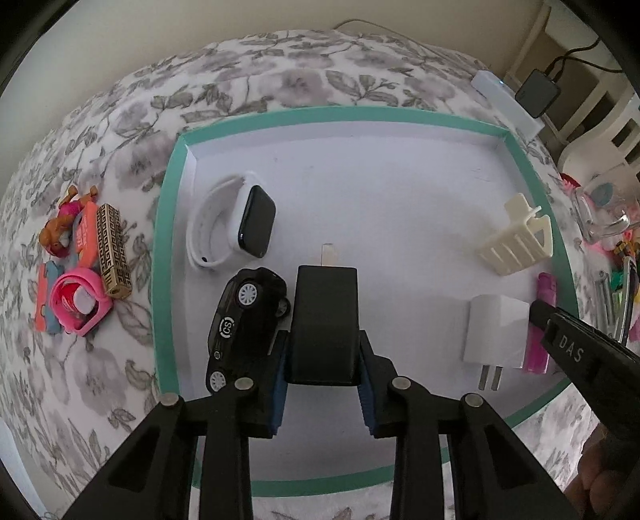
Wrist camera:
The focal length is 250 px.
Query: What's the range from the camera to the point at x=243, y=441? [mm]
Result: Approximately 57 millimeters.
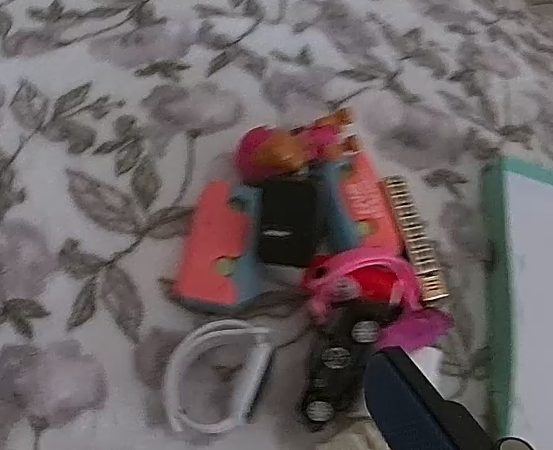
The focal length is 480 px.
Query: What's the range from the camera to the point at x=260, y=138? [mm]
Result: Approximately 273 millimeters.
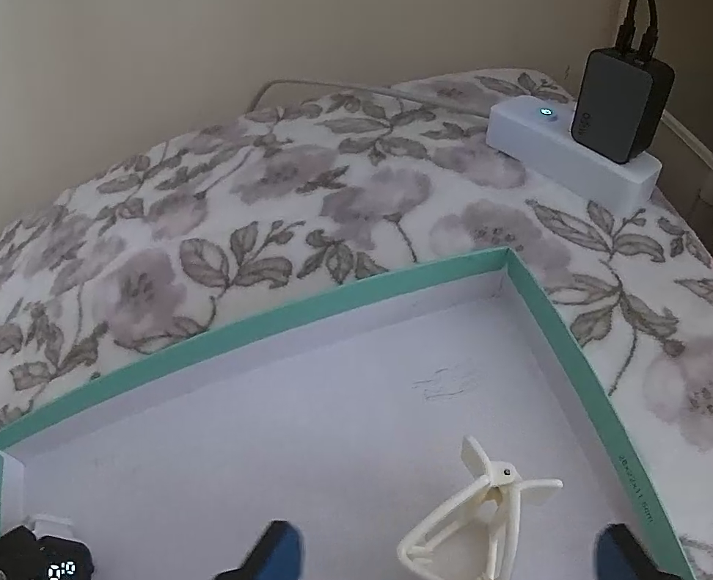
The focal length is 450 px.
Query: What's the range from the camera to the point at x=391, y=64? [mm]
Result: Approximately 422 millimeters.
